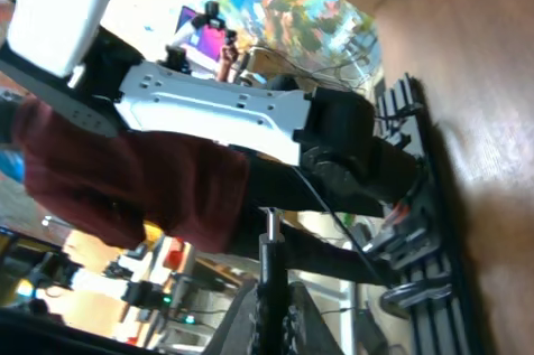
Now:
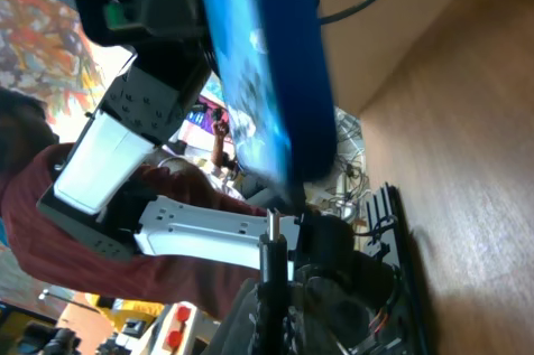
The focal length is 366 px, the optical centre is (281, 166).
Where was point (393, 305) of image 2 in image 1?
[414, 196]
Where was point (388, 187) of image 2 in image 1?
[409, 78]
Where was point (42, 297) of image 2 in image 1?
[45, 223]
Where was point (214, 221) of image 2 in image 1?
[206, 93]
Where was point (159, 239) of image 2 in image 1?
[145, 111]
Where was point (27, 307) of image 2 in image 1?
[33, 234]
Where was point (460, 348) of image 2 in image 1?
[496, 237]
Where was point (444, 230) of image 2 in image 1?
[479, 113]
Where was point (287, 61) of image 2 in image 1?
moved
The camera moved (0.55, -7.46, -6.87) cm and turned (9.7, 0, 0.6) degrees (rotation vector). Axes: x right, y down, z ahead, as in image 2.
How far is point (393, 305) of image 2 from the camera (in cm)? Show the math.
Match in image 1: (414, 196)
Lens distortion: small
With the camera's turn undone = (414, 196) rotated by (-9.7, 0, -0.6) degrees = (418, 258)
Parallax in y = 258 - 305 = -47 px
Pixels from centre = 258 - 166 = 92 px
Depth = (focal length * move down - pixels from centre * move ahead) / parallax = (366 * (-7.46) - 92 * (-6.87)) / (-47) = (-2730.36 - (-632.04)) / (-47) = -2098.32 / (-47) = 44.6 cm
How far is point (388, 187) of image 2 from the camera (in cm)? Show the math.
Match in image 1: (409, 78)
Lens distortion: small
With the camera's turn undone = (409, 78) rotated by (-9.7, 0, -0.6) degrees = (405, 140)
Parallax in y = 140 - 187 = -47 px
Pixels from centre = 140 - 166 = -26 px
Depth = (focal length * move down - pixels from centre * move ahead) / parallax = (366 * (-7.46) - (-26) * (-6.87)) / (-47) = (-2730.36 - 178.62) / (-47) = -2908.98 / (-47) = 61.9 cm
